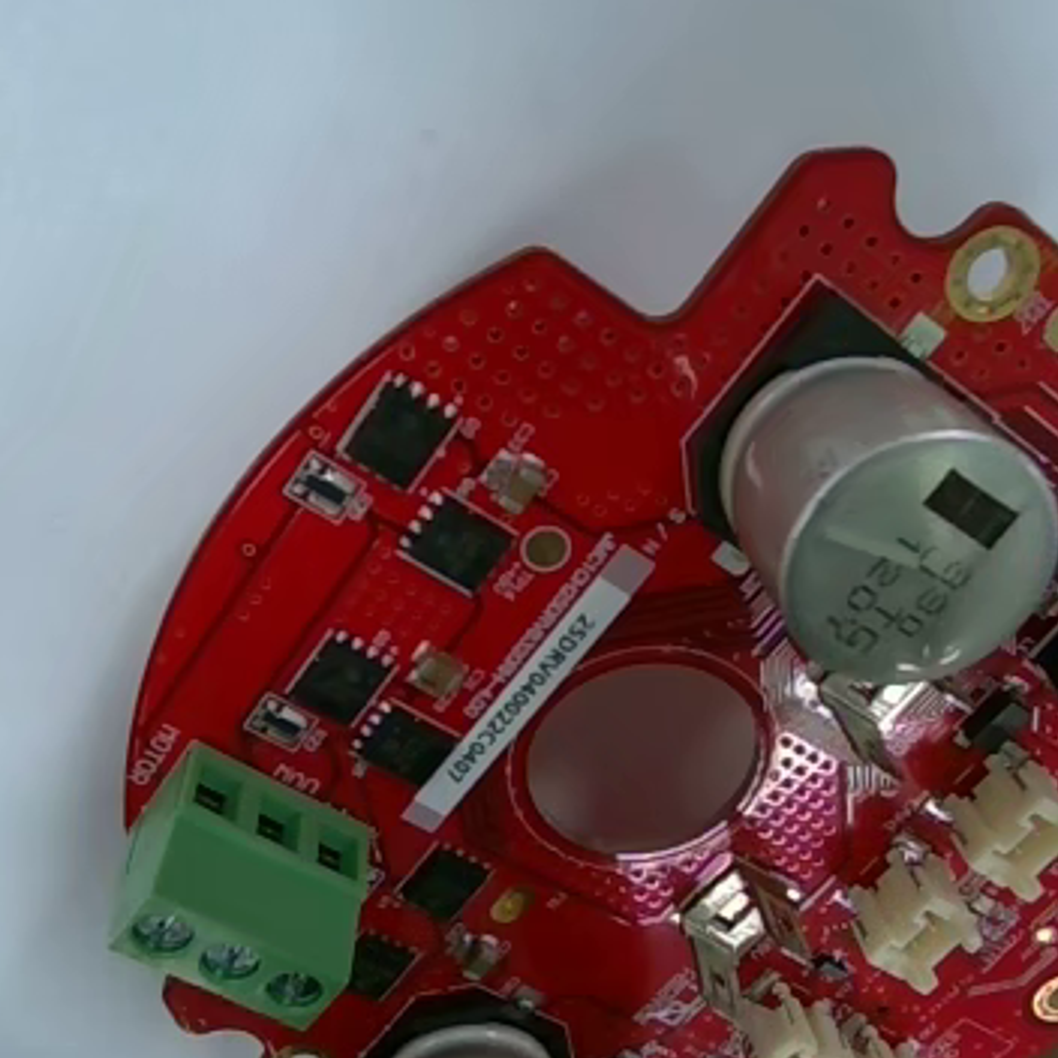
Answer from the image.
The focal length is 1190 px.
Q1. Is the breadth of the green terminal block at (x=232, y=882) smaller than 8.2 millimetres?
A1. No.

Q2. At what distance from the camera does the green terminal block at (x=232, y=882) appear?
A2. The green terminal block at (x=232, y=882) sits about 91 millimetres away.

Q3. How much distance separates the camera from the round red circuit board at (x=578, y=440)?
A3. 96 millimetres, roughly.

